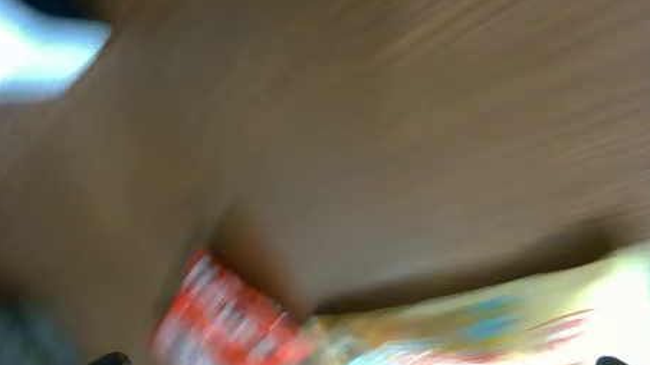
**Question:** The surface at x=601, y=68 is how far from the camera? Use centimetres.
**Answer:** 17.9

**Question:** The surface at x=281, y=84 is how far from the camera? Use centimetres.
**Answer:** 27.1

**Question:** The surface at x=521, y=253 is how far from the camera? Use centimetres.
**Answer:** 22.6

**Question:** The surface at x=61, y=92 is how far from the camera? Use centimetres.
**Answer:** 39.8

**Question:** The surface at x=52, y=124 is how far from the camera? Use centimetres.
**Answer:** 42.4

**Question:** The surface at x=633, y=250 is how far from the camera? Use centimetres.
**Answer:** 19.5

